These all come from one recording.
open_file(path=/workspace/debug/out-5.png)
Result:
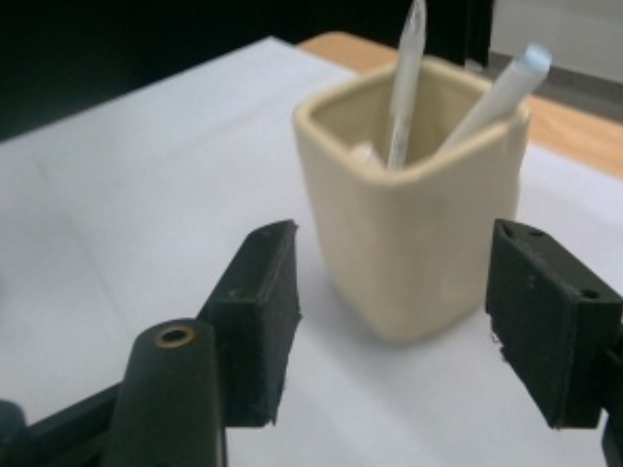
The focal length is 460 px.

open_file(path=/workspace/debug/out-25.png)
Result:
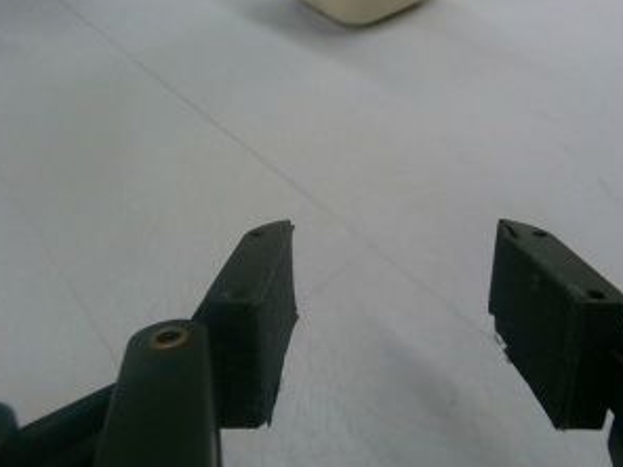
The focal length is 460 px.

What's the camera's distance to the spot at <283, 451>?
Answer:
132 mm
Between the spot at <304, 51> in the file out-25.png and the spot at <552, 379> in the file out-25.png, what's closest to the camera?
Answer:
The spot at <552, 379> in the file out-25.png
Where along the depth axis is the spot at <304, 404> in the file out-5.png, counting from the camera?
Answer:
216 mm
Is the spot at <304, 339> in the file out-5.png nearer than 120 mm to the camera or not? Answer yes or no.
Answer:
No
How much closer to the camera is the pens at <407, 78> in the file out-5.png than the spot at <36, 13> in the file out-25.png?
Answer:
129 mm
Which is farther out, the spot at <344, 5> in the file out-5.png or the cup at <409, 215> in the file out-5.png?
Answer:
The spot at <344, 5> in the file out-5.png
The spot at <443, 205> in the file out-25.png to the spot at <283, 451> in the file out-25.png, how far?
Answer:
106 mm
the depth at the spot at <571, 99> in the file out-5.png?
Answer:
1501 mm
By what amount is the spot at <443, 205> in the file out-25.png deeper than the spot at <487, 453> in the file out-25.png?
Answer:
56 mm
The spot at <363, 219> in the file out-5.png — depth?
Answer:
176 mm
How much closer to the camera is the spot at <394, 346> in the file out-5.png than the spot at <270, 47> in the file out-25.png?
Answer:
41 mm
